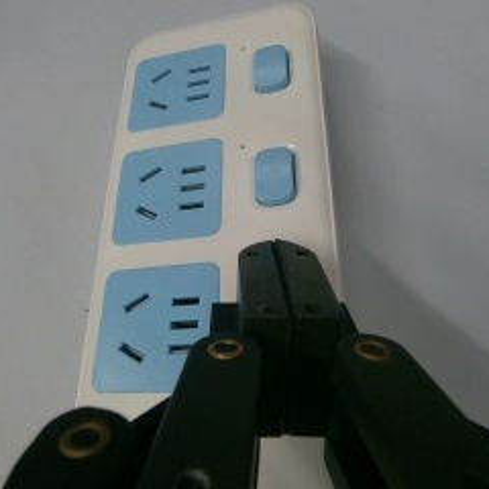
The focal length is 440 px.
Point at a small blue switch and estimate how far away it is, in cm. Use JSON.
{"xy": [274, 159], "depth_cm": 12.9}
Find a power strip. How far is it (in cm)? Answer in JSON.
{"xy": [221, 174], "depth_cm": 13.3}
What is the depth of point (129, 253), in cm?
12.9
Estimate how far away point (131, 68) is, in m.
0.16
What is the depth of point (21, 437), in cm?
14.7
